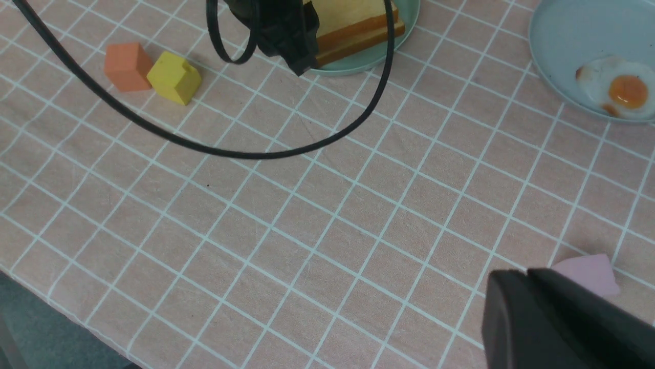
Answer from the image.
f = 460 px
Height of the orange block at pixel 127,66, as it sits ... 4 cm
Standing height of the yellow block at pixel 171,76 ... 4 cm
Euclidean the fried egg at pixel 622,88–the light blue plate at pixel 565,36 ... 8 cm
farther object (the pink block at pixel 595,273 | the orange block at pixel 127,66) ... the orange block
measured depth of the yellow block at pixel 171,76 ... 48 cm
